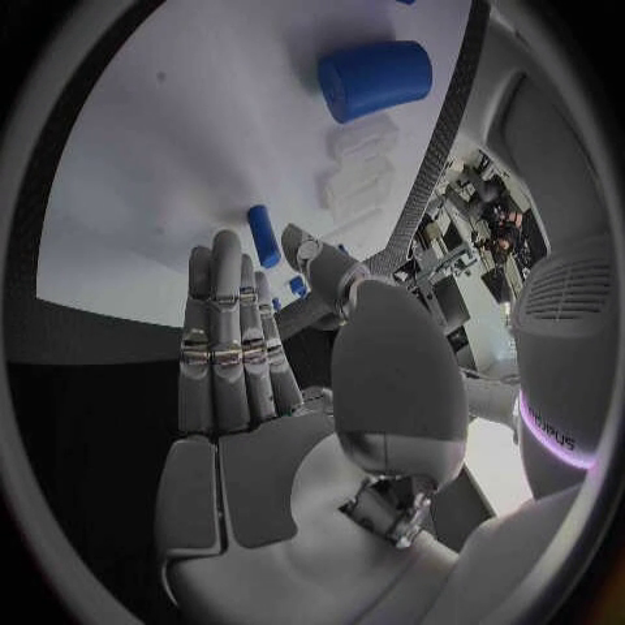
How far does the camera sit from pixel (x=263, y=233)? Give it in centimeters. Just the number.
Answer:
11.7
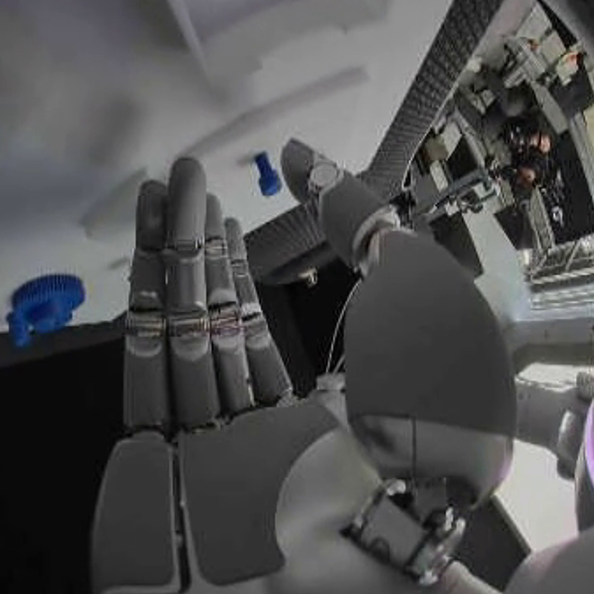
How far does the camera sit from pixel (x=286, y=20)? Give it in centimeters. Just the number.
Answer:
5.5
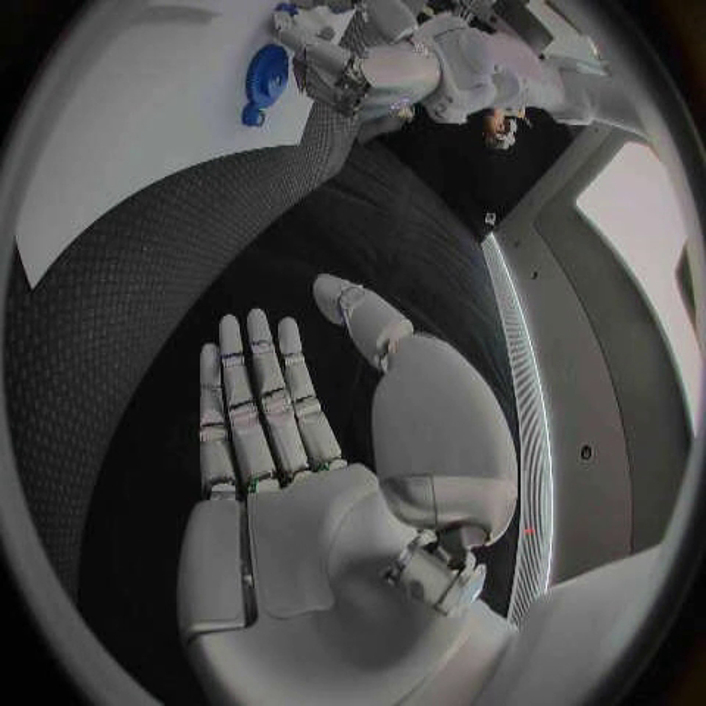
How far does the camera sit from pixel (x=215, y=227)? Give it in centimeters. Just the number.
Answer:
20.7
